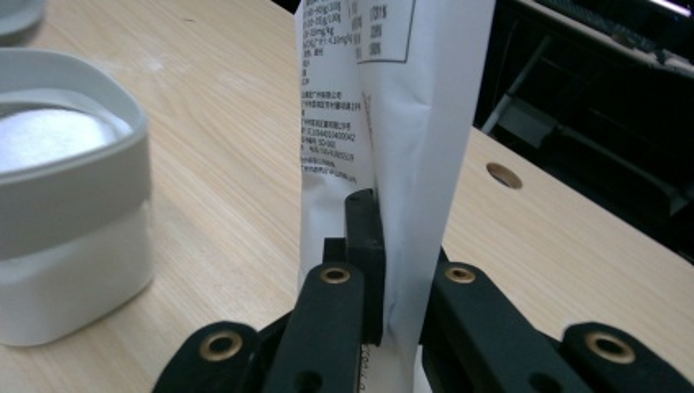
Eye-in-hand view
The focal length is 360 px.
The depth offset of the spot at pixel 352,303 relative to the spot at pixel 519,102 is -1.470 m.
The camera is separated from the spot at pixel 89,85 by 0.158 m.
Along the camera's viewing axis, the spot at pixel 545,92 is 1.466 m out.
